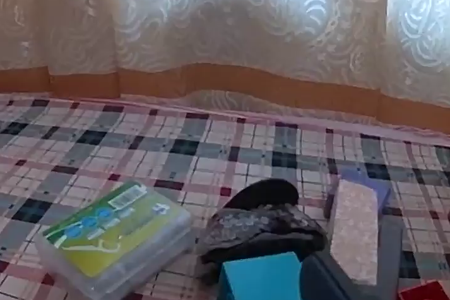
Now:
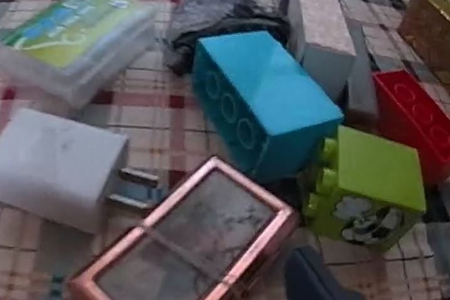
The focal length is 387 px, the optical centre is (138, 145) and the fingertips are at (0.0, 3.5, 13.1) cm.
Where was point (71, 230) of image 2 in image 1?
out of view
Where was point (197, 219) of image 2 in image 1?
out of view
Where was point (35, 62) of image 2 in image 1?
[70, 265]
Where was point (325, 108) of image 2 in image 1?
out of view
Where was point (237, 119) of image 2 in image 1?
out of view
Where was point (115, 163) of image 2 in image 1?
out of view
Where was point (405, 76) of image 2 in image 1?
[435, 288]
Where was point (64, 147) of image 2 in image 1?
out of view
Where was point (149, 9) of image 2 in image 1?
[190, 213]
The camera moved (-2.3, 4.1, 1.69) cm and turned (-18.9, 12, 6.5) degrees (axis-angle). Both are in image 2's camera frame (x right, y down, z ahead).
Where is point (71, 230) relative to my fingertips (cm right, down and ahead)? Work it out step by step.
Match in image 1: out of view, so can't triangulate
Estimated depth ≈ 14.1 cm
Right of the camera = (x - centre x) · depth / focal length = (71 - 138) · 14.1 / 387 = -2.4 cm
Down from the camera = (y - centre y) · depth / focal length = (230 - 145) · 14.1 / 387 = 3.1 cm
From the fingertips = (right, down, depth) - fingertips = (-2.4, 3.1, 14.1) - (0.0, 3.5, 13.1) = (-2.4, -0.4, 1.0) cm
Between the fingers? maybe
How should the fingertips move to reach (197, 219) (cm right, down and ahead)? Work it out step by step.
Match in image 1: out of view, so can't triangulate
Estimated depth ≈ 12.6 cm
Right of the camera = (x - centre x) · depth / focal length = (197 - 138) · 12.6 / 387 = 1.9 cm
Down from the camera = (y - centre y) · depth / focal length = (219 - 145) · 12.6 / 387 = 2.4 cm
From the fingertips = (right, down, depth) - fingertips = (1.9, 2.4, 12.6) - (0.0, 3.5, 13.1) = (1.9, -1.1, -0.5) cm
Between the fingers? maybe
